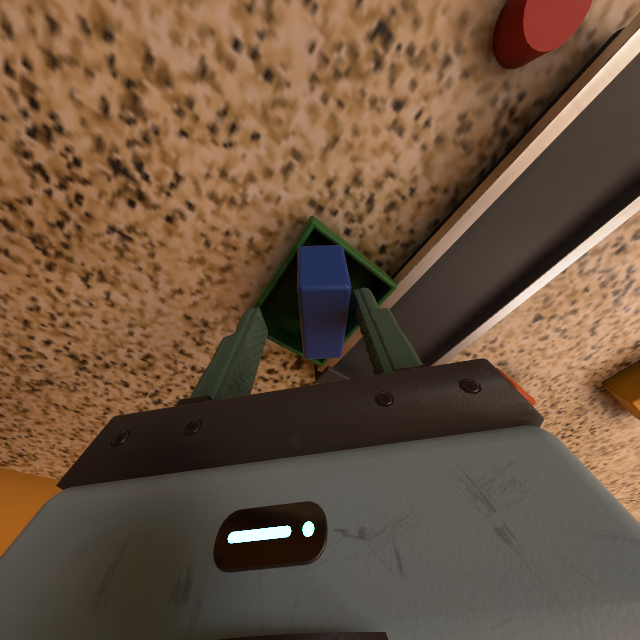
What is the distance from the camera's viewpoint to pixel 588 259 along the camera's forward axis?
0.612 ft

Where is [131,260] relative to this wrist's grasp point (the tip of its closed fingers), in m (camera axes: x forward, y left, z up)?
(0.016, 0.129, 0.037)

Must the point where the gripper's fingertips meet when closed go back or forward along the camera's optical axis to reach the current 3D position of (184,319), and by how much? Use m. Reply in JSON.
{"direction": "forward", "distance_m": 0.042}

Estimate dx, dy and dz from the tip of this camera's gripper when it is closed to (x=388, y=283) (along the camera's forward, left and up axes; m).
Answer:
(0.007, -0.054, 0.020)

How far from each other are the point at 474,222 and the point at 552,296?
0.395 feet

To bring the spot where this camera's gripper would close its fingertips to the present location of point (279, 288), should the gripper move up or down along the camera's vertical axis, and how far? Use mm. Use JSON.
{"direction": "up", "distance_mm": 19}

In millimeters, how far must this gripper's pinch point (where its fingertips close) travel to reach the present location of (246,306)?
66

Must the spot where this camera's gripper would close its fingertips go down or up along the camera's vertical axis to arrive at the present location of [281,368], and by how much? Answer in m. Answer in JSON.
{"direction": "down", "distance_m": 0.053}

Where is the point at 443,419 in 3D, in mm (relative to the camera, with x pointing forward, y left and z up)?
(51, -27, -22)

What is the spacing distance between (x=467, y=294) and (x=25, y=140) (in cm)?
29.6

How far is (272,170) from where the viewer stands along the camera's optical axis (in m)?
0.145

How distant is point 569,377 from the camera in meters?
0.257

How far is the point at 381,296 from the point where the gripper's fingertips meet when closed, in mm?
55

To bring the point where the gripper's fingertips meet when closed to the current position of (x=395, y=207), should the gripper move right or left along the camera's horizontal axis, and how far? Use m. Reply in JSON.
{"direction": "right", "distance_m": 0.059}

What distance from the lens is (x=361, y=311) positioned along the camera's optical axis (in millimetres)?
121

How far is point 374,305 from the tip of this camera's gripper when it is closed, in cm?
4.6

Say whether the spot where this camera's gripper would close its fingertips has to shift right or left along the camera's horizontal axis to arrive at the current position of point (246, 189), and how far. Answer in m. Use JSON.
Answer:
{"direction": "left", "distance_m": 0.040}

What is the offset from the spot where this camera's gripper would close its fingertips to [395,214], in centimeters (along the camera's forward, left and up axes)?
(0.9, -6.0, 6.8)

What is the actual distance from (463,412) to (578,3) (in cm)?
18.7

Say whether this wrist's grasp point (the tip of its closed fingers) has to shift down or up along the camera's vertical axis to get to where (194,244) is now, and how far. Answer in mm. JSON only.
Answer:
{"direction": "up", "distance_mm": 48}
